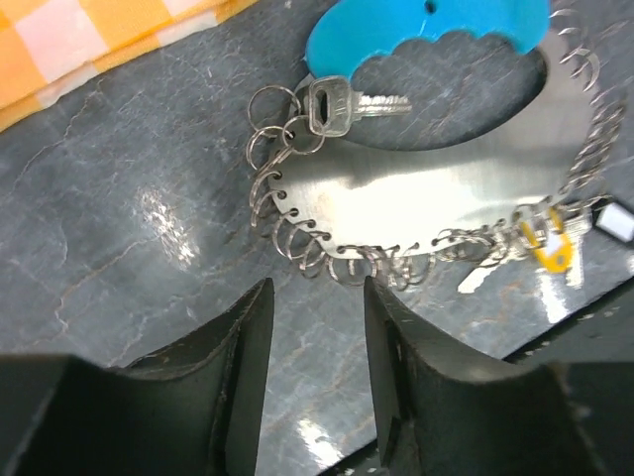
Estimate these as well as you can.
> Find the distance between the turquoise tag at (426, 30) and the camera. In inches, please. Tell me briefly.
Along the camera's viewing axis, the turquoise tag at (426, 30) is 6.8 inches out.
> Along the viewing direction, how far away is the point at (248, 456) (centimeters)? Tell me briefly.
In this image, the depth of the point at (248, 456) is roughly 10.1 centimeters.
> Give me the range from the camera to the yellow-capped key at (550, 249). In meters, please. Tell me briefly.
Along the camera's viewing axis, the yellow-capped key at (550, 249) is 0.214 meters out.
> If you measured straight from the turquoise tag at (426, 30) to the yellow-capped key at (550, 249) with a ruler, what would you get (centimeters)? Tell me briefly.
Between the turquoise tag at (426, 30) and the yellow-capped key at (550, 249), the distance is 13.4 centimeters.
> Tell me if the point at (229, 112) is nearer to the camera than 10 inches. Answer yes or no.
yes
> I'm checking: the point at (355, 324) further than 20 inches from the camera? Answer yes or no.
no
